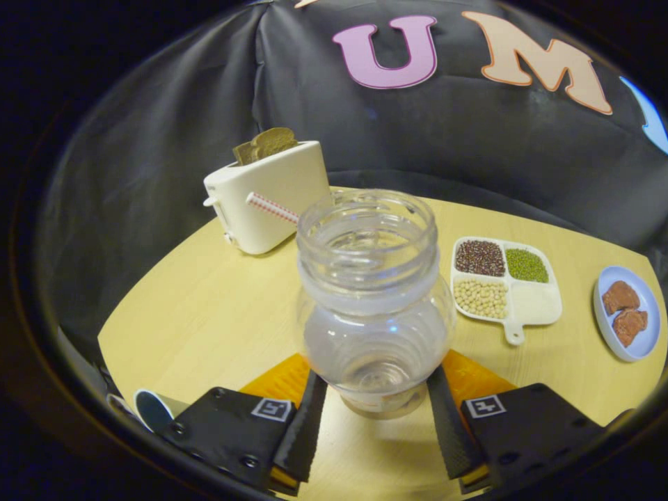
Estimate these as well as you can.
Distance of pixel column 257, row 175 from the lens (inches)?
12.9 inches
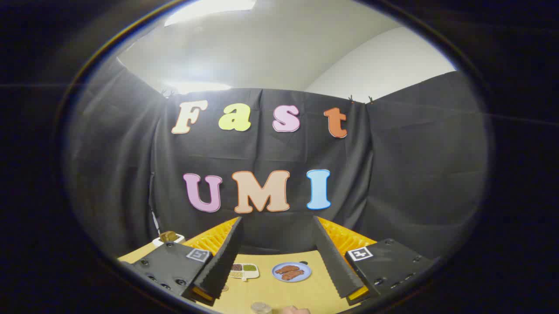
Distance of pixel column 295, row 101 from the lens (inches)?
37.5 inches
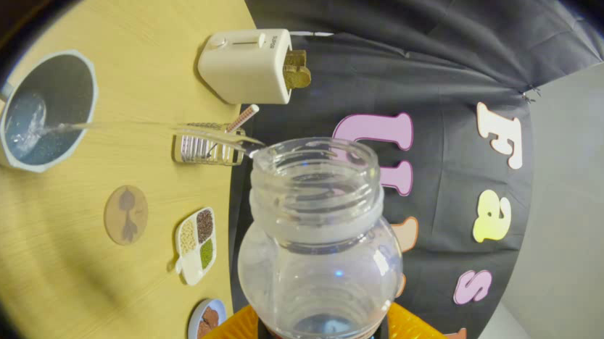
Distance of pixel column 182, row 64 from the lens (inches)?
13.3 inches
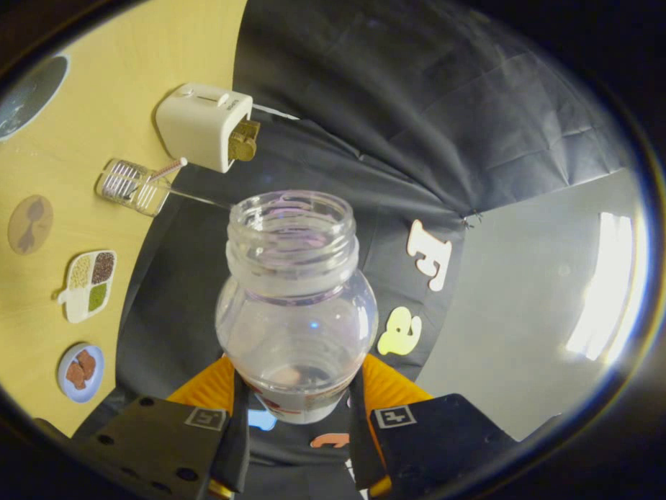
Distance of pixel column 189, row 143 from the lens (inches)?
13.9 inches
